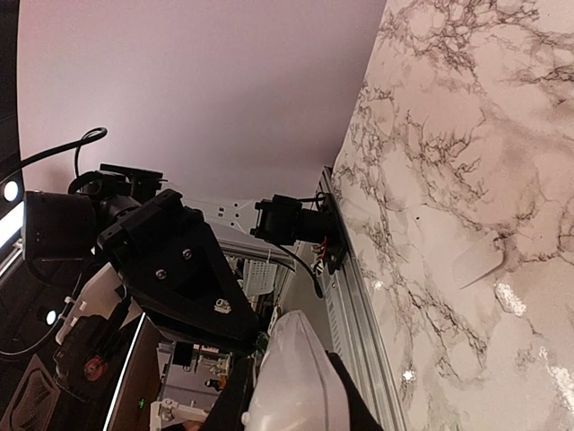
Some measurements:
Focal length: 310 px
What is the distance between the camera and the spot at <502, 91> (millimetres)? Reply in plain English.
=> Somewhere near 197 millimetres.
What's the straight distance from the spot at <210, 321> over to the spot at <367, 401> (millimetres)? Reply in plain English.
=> ~268 millimetres
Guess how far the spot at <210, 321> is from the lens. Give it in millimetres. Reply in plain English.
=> About 151 millimetres.
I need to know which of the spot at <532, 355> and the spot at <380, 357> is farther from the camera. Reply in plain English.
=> The spot at <380, 357>, I'd say.
